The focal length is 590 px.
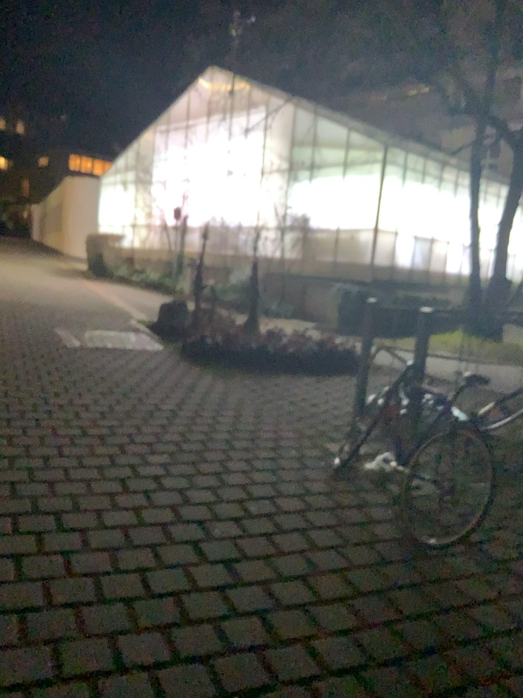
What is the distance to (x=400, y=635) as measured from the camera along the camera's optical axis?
2.35 m

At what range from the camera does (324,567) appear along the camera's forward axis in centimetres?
278

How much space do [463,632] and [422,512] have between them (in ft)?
3.65

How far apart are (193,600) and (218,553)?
0.39 metres

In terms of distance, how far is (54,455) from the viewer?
369 centimetres

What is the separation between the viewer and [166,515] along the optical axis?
10.1 feet

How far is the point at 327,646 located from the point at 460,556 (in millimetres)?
1134

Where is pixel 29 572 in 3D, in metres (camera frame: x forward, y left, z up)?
(2.43, 0.95, -0.96)

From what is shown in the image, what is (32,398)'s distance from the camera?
188 inches

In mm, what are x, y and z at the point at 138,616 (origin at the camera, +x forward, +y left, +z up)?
(2246, 464, -1049)

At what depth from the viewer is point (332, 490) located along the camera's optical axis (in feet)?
12.0

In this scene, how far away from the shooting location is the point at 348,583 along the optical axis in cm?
266

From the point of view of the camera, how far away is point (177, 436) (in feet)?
14.3

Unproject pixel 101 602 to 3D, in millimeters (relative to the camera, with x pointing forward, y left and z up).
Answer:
(2295, 623, -1019)

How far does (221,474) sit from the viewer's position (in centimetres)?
374

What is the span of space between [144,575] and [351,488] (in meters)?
1.64
